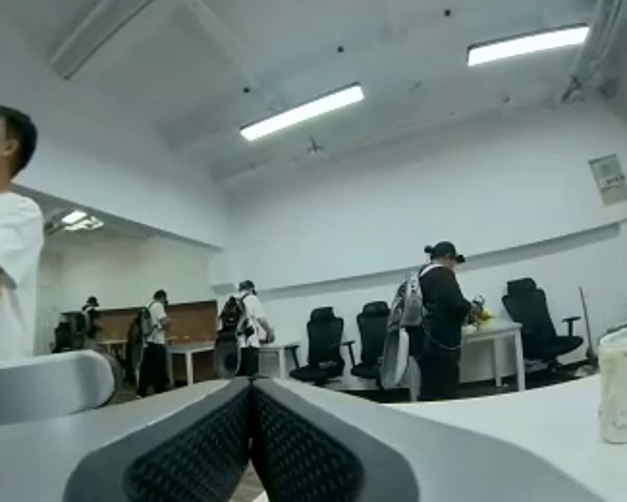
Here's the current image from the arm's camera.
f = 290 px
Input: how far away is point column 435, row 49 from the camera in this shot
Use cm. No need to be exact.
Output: 243 centimeters
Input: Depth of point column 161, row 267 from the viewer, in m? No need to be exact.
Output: 4.48 meters
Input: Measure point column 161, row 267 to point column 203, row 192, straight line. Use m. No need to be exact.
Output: 1.80 meters
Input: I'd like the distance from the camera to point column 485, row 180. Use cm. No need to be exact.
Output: 312 centimeters
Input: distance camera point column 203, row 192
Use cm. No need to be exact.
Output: 358 centimeters
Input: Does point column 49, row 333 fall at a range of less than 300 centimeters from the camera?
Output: Nope
